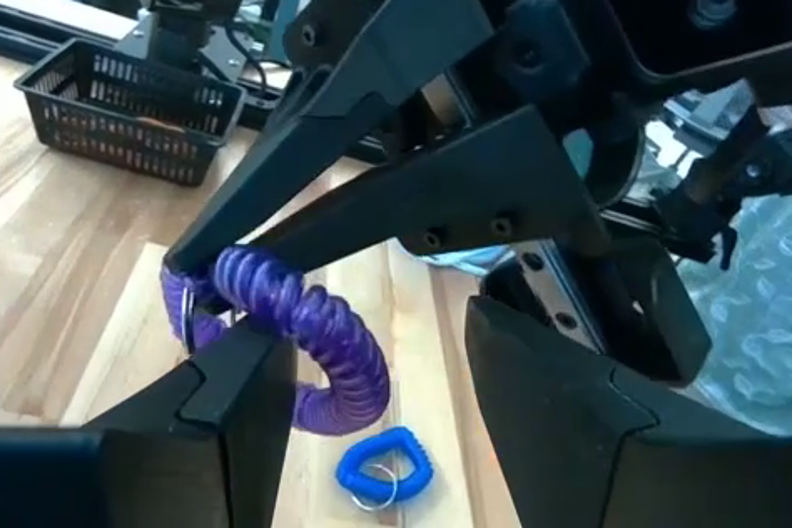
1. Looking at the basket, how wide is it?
158 millimetres.
